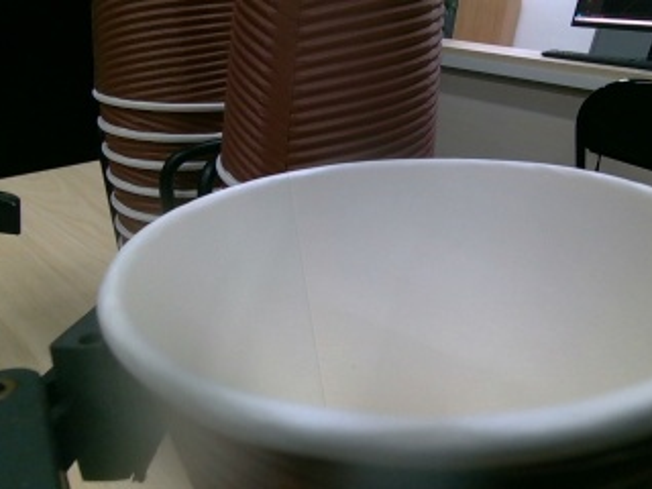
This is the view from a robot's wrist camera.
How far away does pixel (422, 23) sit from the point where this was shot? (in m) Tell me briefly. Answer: 0.137 m or so.
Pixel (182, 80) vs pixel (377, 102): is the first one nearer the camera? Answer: no
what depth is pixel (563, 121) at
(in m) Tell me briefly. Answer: Approximately 1.365 m.
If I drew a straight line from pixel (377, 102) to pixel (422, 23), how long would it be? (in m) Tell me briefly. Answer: Roughly 0.029 m.
